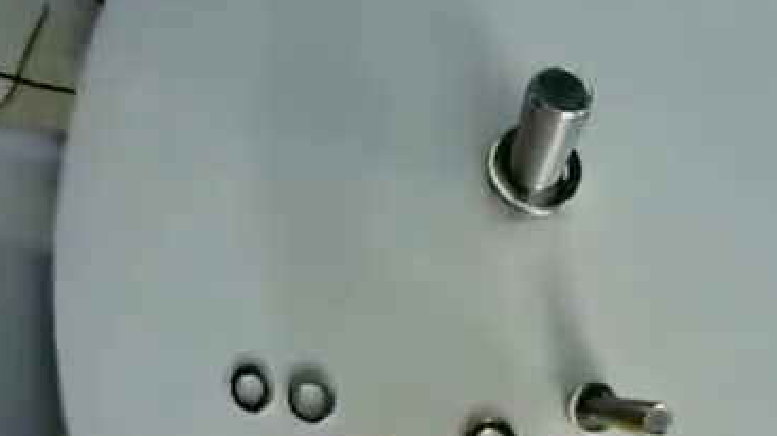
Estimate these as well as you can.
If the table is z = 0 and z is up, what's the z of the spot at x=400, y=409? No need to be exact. 0.00 meters
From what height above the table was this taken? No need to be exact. 0.17 meters
